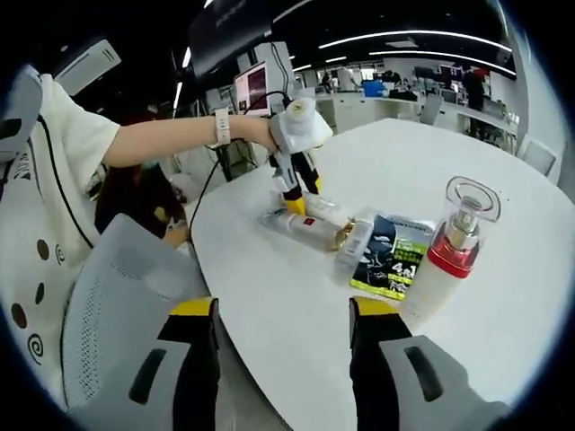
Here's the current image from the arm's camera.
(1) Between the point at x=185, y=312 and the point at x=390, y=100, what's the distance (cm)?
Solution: Just about 263.6 cm.
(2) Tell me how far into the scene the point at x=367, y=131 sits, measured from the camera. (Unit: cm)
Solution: Maybe 72.6 cm.
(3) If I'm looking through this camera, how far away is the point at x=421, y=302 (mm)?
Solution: I'd say 111 mm.
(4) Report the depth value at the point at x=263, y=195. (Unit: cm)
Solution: Around 46.4 cm.
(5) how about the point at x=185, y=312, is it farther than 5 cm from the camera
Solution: yes
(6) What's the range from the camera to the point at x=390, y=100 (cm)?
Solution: Estimated at 177.1 cm.
